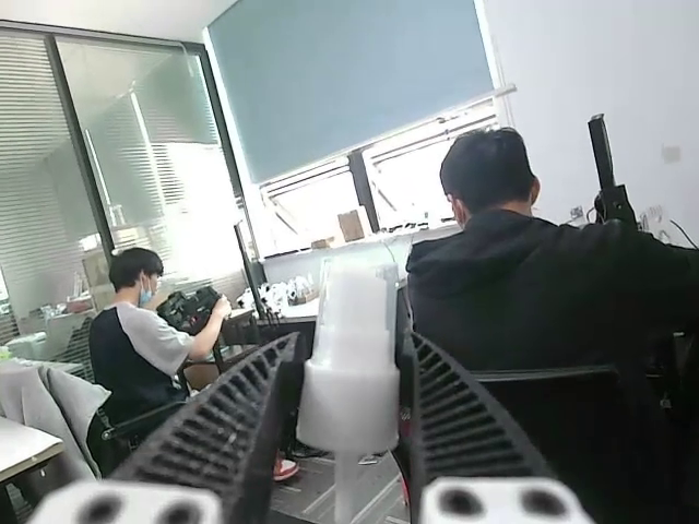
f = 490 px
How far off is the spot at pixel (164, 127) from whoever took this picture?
Looks like 319.6 cm.

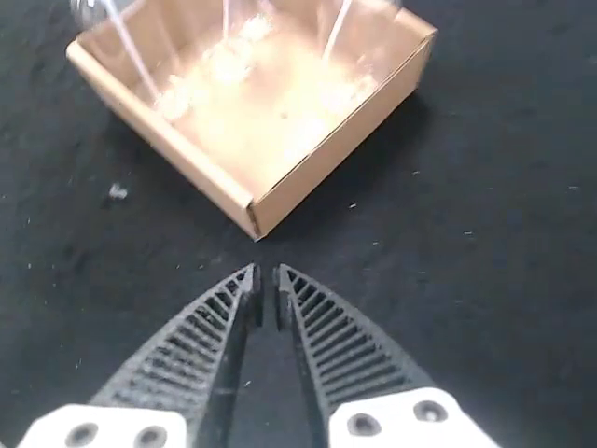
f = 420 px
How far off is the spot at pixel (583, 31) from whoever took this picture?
Looks like 30.1 cm.

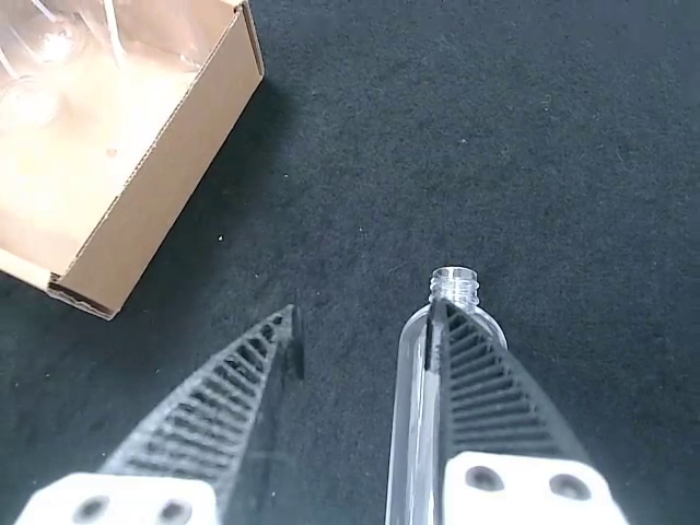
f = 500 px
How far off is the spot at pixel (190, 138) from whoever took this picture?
Looks like 22.6 cm.

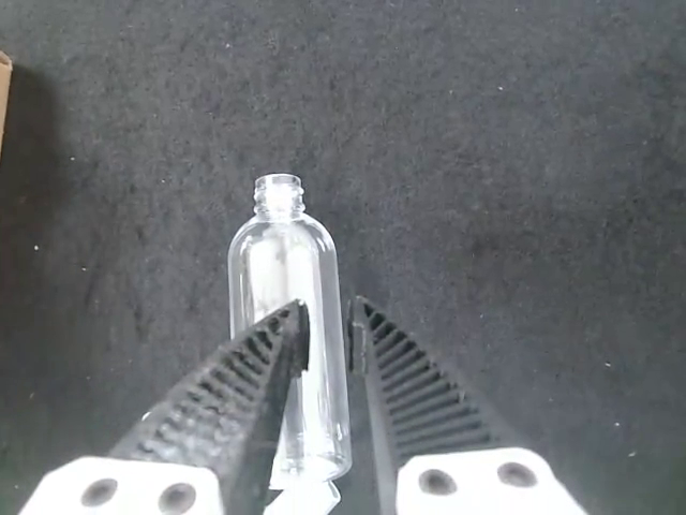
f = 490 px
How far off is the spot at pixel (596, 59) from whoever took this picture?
Looks like 20.9 cm.

